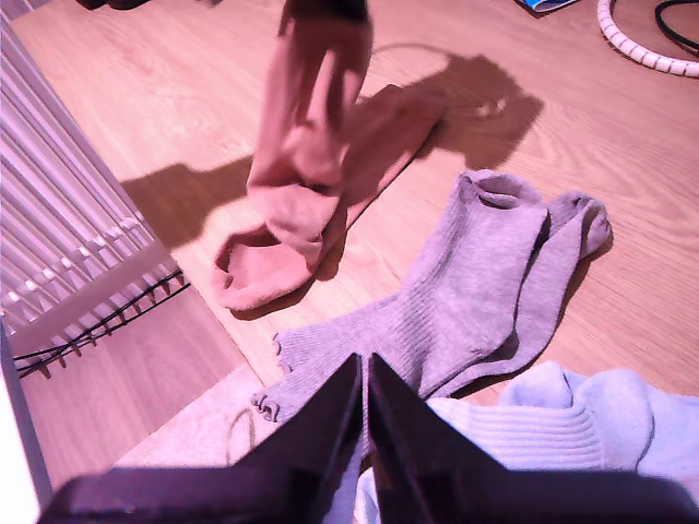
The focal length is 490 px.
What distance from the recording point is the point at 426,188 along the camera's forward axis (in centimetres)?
39.2

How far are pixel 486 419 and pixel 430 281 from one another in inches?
4.00

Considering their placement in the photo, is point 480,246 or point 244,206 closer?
point 480,246

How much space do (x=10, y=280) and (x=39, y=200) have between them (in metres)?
0.222

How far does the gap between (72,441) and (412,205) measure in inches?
46.50

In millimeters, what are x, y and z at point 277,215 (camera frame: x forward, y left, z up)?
(351, 56, 35)

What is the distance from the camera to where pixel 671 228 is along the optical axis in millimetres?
329

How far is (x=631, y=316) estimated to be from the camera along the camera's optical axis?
298 mm

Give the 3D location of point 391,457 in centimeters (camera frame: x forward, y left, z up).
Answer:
(9.1, -0.6, -3.5)

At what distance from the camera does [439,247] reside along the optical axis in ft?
1.055

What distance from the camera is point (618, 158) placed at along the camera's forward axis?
0.372m

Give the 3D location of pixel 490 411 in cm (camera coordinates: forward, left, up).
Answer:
(23.5, -6.3, -6.9)

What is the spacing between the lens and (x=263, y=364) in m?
0.325

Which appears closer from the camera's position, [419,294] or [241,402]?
[419,294]

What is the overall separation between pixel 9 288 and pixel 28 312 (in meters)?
0.094

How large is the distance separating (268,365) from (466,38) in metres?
0.384

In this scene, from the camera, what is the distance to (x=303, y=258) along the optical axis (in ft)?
1.178

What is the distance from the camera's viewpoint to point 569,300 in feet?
1.021

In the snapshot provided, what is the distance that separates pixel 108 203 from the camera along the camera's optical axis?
111.9 centimetres

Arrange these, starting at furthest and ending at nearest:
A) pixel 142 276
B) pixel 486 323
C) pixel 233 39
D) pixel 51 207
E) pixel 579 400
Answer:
pixel 142 276 → pixel 51 207 → pixel 233 39 → pixel 486 323 → pixel 579 400

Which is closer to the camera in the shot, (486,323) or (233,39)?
(486,323)

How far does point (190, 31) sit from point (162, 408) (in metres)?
0.891

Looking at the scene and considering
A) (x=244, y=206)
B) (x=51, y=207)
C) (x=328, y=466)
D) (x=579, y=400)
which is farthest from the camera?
(x=51, y=207)
